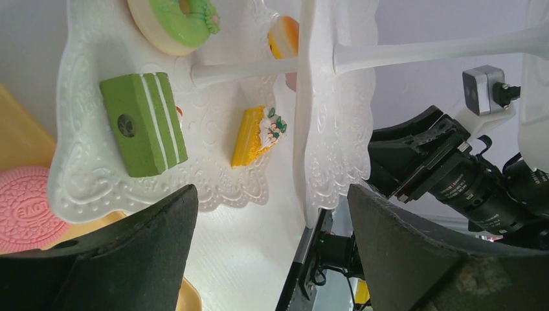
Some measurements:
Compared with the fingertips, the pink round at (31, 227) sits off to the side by 12.5 centimetres left.
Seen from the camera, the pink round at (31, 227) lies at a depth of 14.2 centimetres.
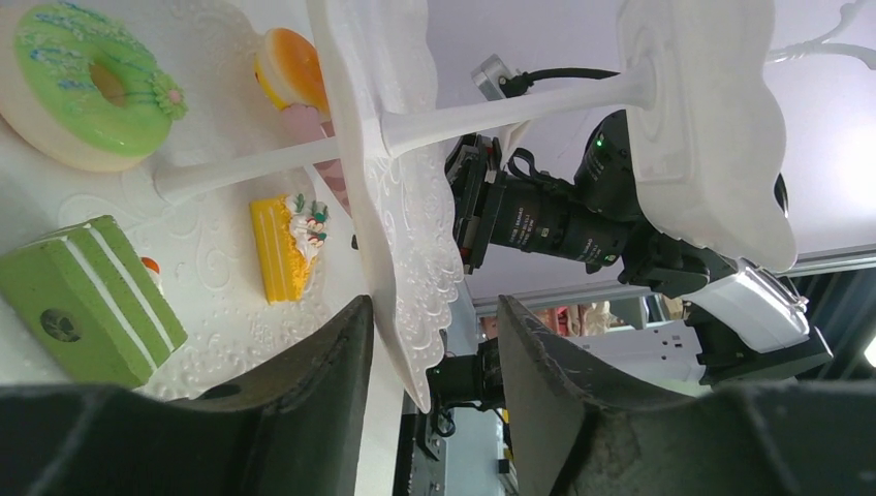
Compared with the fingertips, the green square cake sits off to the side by 12.8 centimetres left.
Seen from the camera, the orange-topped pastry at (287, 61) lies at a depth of 30.5 centimetres.
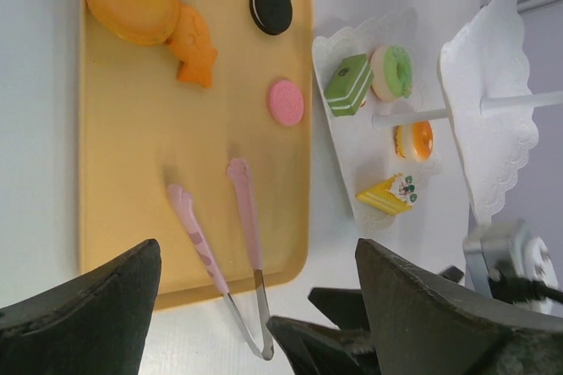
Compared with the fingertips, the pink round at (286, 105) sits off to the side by 2.6 centimetres right.
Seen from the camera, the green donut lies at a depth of 45.0 centimetres.
